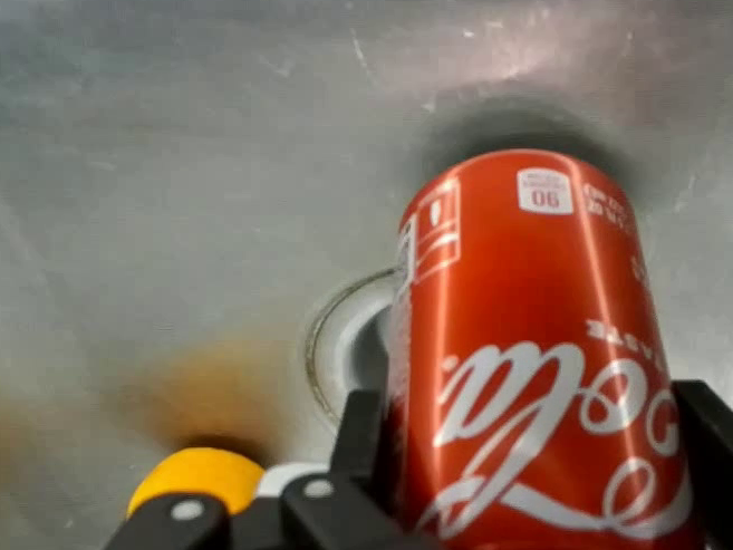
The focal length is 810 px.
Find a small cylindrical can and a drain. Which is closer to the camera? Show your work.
Small cylindrical can: pixel (532, 417), depth ~ 13.2 cm
Drain: pixel (345, 350), depth ~ 26.6 cm
Compare the depths: 13.2 < 26.6
Closer to the camera: small cylindrical can
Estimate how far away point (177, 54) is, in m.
0.187
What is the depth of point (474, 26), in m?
0.170
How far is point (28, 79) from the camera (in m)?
0.198
